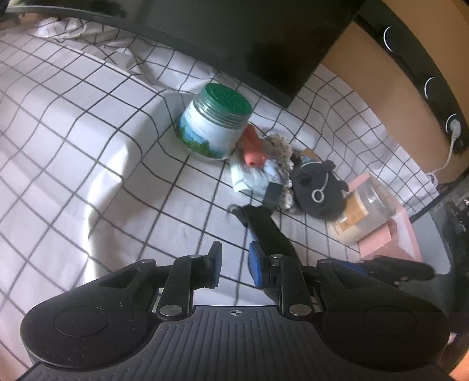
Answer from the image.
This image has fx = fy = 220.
(1) Depth estimate for the checked sheet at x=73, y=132, please. (Unit: metres)
Solution: 0.173 metres.
(2) How far is it from the pale blue packet at x=249, y=176 over to the green-lidded jar at x=215, y=126? (Unit: metres)
Solution: 0.084 metres.
(3) Measured side to side, is the green-lidded jar larger than 0.1 metres? Return a boolean.
Solution: False
(4) What's the spatial distance between the orange knit at x=253, y=146 and the dark plush toy at x=317, y=190? (Unit: metres)
Solution: 0.106 metres.
